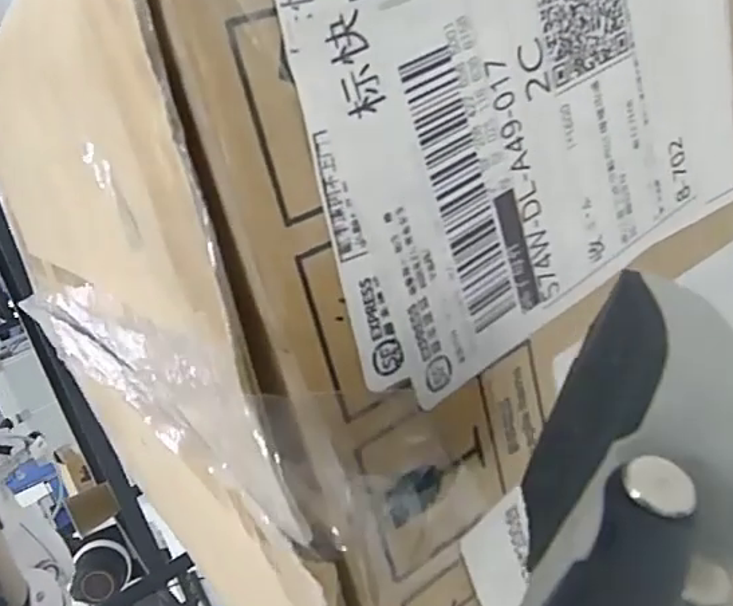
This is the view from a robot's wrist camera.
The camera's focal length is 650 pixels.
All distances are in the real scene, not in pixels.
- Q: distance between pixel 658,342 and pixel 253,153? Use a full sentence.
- A straight line from pixel 658,342 to pixel 253,153 would be 61 mm long.
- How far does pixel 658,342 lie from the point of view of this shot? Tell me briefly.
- Measured from the camera, pixel 658,342 is 82 mm away.
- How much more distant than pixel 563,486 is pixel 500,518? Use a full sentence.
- Subtracting the depth of pixel 563,486 from that of pixel 500,518 gives 61 mm.
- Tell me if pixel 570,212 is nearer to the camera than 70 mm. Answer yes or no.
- no
